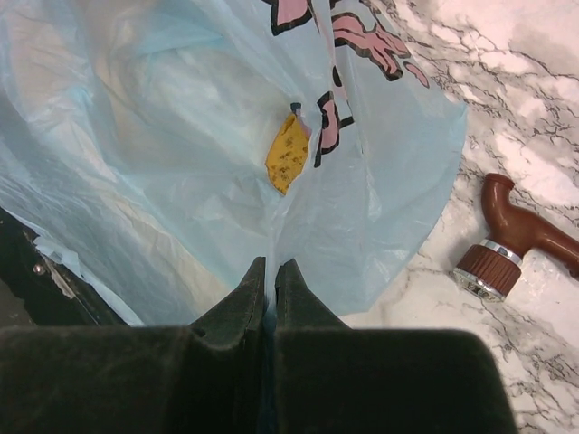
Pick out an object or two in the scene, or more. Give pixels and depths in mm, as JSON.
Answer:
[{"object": "brown handle", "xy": [507, 239], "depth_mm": 247}, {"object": "bag", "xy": [164, 146], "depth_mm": 341}]

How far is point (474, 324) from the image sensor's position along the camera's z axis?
277 mm

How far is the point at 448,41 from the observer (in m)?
0.269

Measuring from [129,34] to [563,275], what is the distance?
16.54 inches

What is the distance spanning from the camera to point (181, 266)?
0.345 meters

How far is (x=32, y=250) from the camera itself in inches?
14.66

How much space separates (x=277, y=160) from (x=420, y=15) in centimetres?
15.8

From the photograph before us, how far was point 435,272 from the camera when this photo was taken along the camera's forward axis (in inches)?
11.09

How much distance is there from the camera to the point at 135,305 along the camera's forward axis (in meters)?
0.354

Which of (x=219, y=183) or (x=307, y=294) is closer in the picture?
(x=307, y=294)

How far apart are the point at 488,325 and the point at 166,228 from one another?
0.959 ft

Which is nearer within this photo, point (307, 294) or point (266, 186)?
point (307, 294)

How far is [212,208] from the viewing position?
0.327 meters

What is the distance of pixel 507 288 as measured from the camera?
0.240 m

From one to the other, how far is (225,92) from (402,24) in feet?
0.515

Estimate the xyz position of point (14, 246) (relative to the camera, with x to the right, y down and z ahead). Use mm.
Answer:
(-299, 30, 378)

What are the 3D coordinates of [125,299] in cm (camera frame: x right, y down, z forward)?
(-16.8, 8.1, 35.5)

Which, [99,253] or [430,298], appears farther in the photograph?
[99,253]
